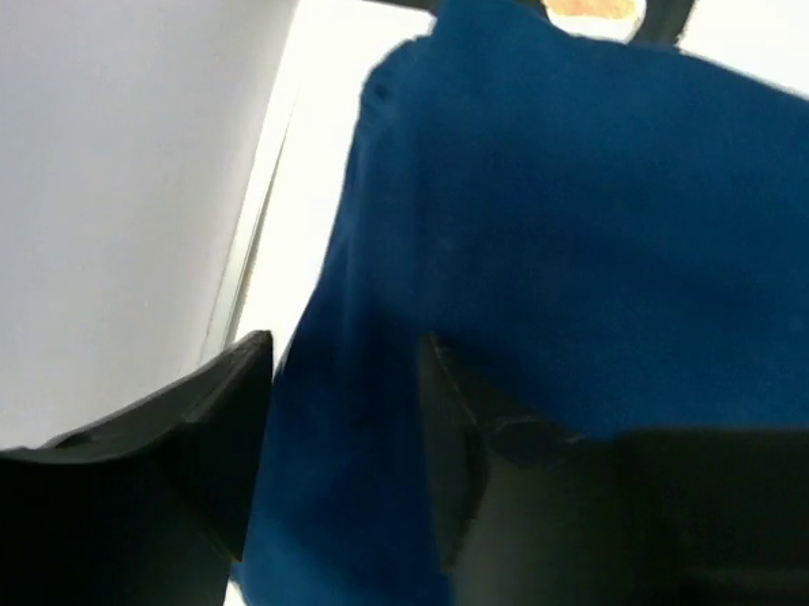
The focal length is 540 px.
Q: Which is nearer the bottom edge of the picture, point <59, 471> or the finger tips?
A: Point <59, 471>
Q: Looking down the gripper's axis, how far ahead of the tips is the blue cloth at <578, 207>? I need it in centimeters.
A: 2.7 cm
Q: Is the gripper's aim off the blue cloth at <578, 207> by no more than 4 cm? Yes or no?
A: No
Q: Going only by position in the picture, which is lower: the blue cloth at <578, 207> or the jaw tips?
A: The jaw tips
